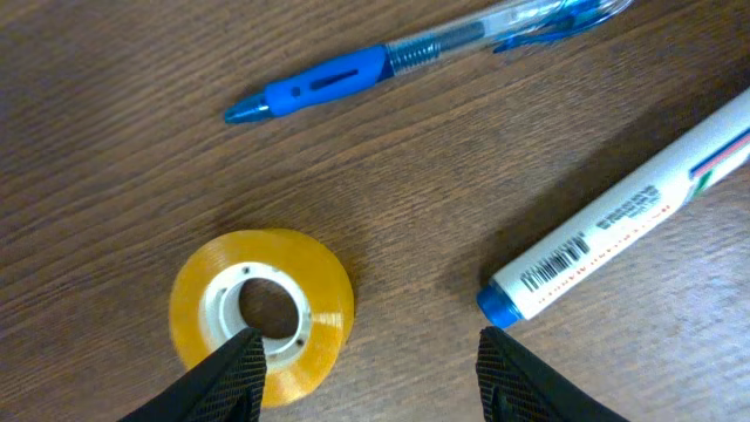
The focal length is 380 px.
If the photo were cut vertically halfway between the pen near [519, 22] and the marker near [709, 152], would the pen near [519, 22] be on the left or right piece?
left

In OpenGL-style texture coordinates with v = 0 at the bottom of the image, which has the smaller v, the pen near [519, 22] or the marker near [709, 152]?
the marker

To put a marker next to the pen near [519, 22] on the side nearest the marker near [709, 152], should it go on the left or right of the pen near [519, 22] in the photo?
right

